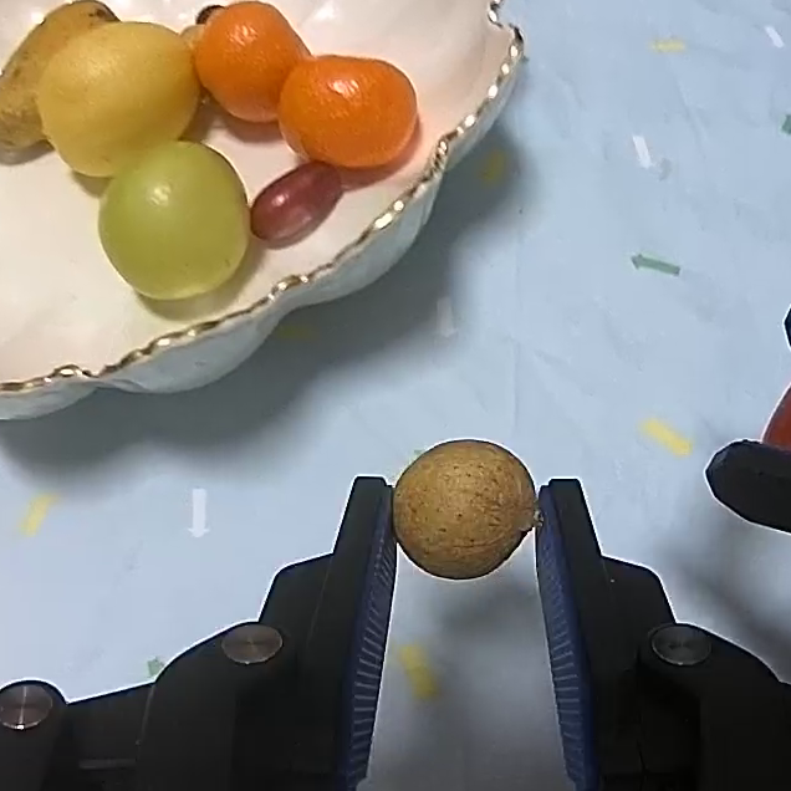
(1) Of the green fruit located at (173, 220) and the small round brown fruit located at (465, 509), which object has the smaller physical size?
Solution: small round brown fruit
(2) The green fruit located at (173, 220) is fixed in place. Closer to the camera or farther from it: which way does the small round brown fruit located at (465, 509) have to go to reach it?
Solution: farther
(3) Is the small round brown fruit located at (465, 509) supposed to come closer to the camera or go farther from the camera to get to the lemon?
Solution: farther
